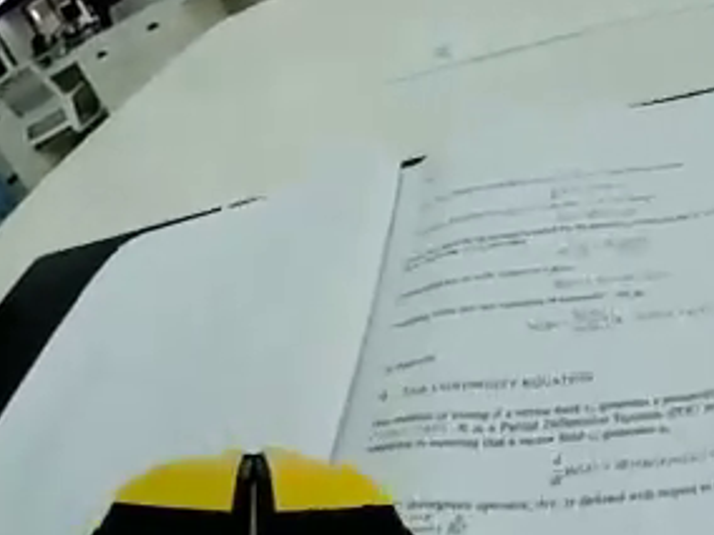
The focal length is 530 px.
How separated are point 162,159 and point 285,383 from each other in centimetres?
30.5

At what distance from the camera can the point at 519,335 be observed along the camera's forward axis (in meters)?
0.138

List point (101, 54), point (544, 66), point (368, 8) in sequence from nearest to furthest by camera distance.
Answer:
point (544, 66)
point (368, 8)
point (101, 54)

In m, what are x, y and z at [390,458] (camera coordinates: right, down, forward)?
(0.010, 0.047, 0.125)

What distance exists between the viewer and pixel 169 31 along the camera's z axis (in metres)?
2.199

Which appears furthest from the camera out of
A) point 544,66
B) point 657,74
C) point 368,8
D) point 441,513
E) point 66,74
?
point 66,74

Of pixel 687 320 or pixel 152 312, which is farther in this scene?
pixel 152 312

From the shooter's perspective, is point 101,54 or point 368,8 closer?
point 368,8

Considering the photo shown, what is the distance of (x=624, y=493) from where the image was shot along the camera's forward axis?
94mm

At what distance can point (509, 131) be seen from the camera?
0.721ft

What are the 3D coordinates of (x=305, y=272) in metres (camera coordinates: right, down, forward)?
(-0.019, 0.002, 0.198)

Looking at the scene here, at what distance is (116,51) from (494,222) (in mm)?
2649

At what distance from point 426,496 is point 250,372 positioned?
0.256ft

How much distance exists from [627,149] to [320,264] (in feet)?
0.409

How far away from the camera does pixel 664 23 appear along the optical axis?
0.252 metres

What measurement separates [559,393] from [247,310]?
120mm

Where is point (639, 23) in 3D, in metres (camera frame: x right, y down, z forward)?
(0.179, -0.138, 0.264)

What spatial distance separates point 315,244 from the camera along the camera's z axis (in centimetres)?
21.1

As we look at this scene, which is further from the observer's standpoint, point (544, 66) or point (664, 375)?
point (544, 66)

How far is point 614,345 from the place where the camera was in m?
0.123

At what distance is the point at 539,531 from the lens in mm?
97

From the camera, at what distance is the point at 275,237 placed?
23.0cm

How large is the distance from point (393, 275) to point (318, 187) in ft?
0.290
